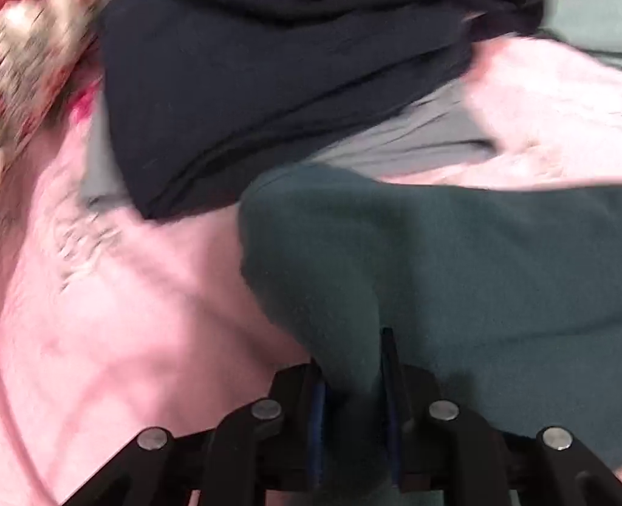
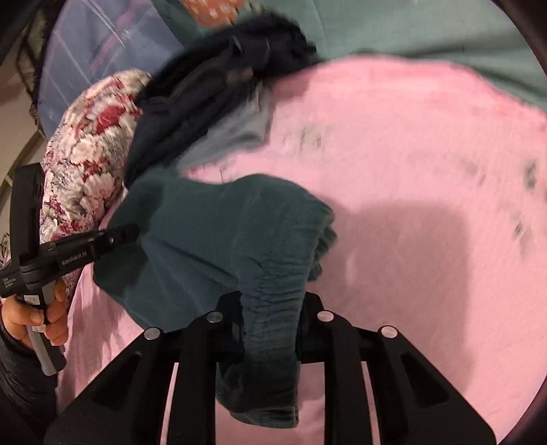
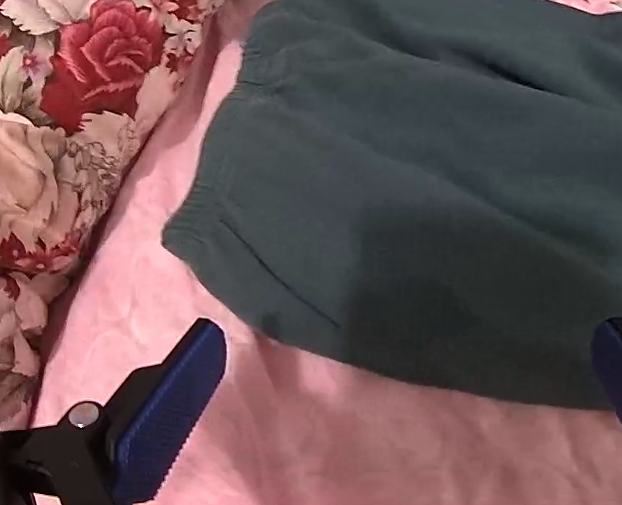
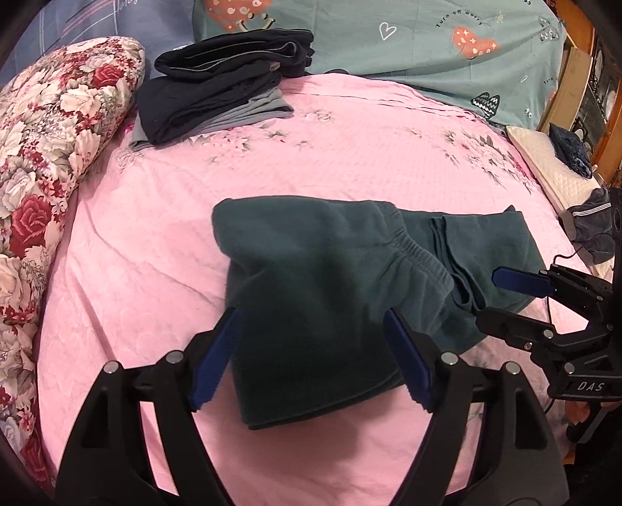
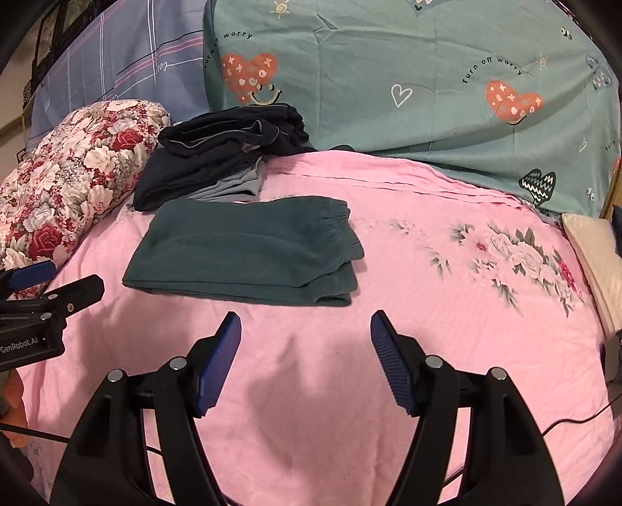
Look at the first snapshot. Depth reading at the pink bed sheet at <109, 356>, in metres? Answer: I'd estimate 0.15 m.
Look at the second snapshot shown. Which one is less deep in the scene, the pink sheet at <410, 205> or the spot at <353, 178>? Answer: The pink sheet at <410, 205>, I think.
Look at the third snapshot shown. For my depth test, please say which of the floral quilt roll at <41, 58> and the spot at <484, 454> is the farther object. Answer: The floral quilt roll at <41, 58> is further.
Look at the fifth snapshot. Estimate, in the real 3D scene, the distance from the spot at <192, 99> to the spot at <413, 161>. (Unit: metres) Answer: Best guess: 0.52 m.
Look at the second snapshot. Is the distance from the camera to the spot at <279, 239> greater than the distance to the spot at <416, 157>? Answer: no
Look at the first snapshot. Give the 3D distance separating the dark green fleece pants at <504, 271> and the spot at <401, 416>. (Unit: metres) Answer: Straight line: 0.09 m.
